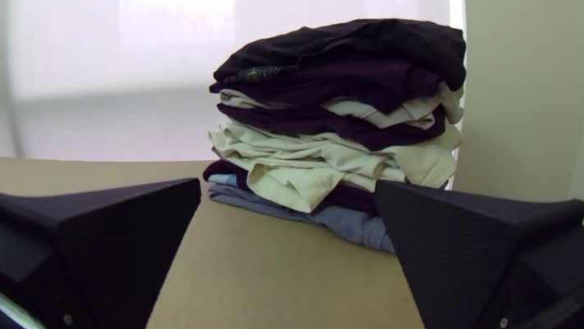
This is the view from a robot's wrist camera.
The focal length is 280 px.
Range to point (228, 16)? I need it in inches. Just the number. 21
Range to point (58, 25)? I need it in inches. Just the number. 18
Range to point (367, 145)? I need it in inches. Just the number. 12
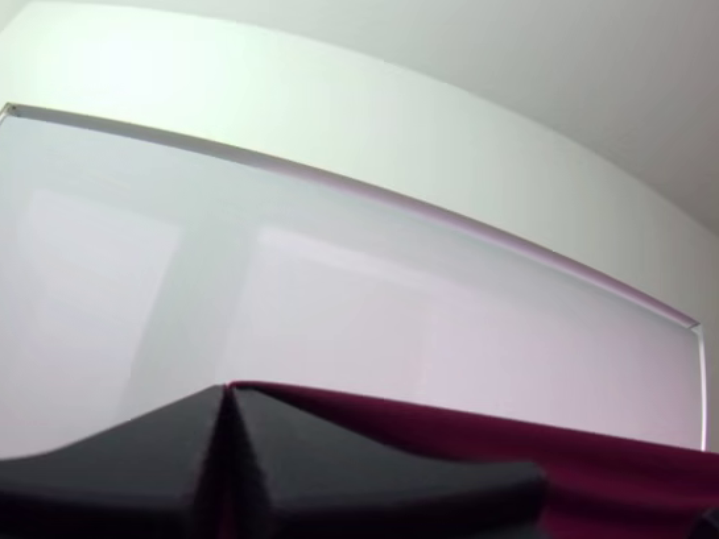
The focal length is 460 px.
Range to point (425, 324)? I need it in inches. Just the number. 31
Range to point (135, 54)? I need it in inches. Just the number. 34
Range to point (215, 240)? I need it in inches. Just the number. 29
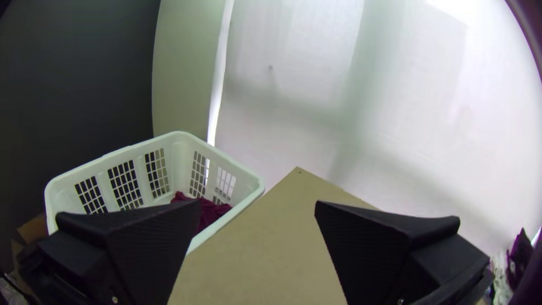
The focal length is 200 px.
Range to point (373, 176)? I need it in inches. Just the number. 21
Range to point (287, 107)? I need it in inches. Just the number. 24
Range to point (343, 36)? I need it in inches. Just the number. 17
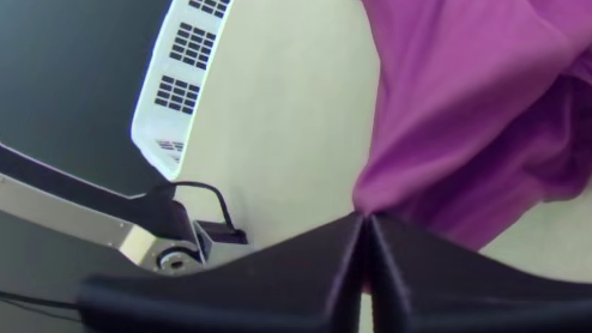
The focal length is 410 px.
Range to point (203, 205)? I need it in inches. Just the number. 24
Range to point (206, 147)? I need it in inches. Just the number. 25
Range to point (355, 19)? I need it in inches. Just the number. 16
